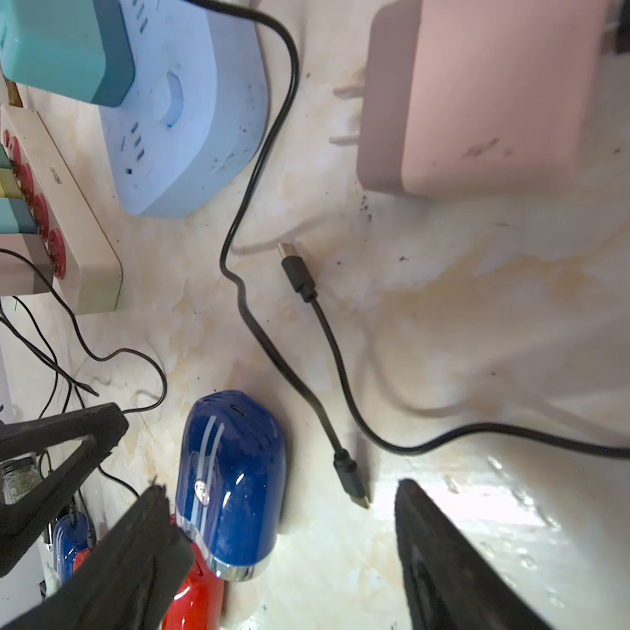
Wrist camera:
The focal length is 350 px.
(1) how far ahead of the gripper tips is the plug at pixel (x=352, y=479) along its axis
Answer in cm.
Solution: 2.9 centimeters
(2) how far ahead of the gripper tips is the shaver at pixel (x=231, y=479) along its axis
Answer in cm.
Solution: 3.9 centimeters
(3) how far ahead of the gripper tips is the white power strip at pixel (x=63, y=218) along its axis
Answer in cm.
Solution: 21.0 centimeters
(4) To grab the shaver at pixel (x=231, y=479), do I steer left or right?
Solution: Left
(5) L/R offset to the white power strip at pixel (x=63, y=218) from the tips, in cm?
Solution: 17.2 centimeters left
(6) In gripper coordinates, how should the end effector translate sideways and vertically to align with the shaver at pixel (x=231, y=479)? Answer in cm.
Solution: 2.1 centimeters left, 3.9 centimeters down
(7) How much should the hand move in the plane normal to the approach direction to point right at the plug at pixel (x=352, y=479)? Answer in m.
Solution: 0.026 meters right, 0.027 meters down
